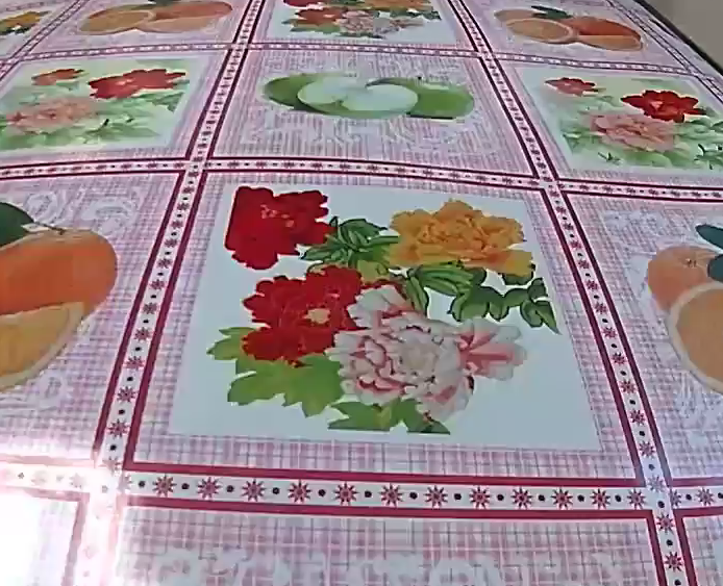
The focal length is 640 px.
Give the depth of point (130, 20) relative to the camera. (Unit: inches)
Approx. 12.7 inches.
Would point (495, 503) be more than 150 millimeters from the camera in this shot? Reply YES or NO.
NO.
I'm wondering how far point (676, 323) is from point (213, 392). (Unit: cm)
Approx. 12.3 centimeters.
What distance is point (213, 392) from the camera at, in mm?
Approx. 135 millimeters.
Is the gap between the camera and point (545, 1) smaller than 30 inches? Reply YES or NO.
YES.
